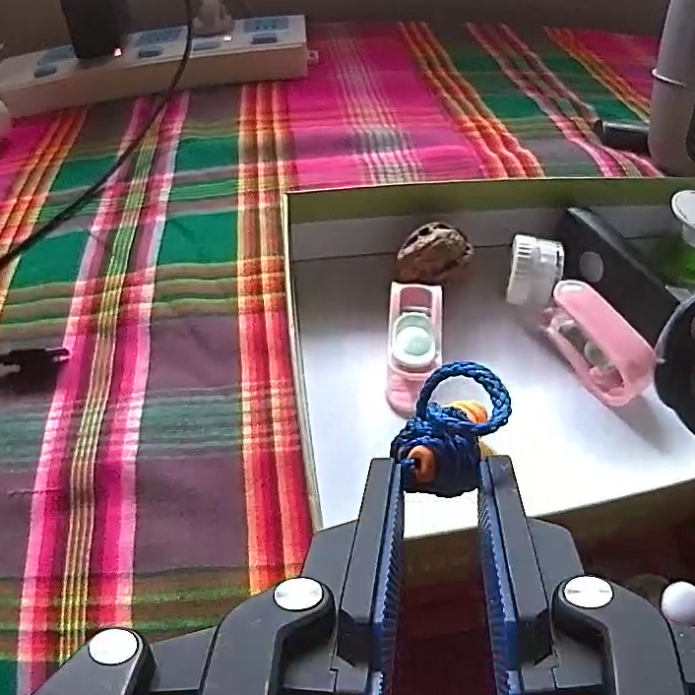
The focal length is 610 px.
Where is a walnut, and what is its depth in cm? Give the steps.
Position in the image: (436, 248)
Edge pixels: (397, 282), (460, 231)
Span in the image = √((460 - 397)² + (282 - 231)²) = 81 px
True span ≈ 3.0 cm
Depth = focal length · true span / span in the image = 610 · 3.0 / 81 = 22.6 cm
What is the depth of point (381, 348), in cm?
21.9
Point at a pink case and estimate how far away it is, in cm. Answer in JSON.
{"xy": [414, 342], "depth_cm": 19.4}
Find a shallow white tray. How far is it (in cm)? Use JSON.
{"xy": [537, 460], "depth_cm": 19.3}
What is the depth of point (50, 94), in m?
0.341
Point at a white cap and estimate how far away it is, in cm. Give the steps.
Position in the image: (535, 268)
Edge pixels: (531, 308), (539, 238)
Span in the image = √((539 - 531)² + (308 - 238)²) = 70 px
True span ≈ 2.7 cm
Depth = focal length · true span / span in the image = 610 · 2.7 / 70 = 23.5 cm
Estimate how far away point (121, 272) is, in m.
0.237
